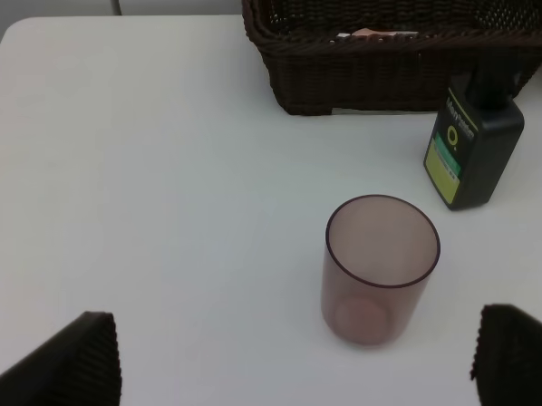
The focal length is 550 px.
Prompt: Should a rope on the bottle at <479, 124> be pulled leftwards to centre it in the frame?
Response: yes

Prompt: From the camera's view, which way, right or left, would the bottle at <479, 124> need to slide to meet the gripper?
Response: left

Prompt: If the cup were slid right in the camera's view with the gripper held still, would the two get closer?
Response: no

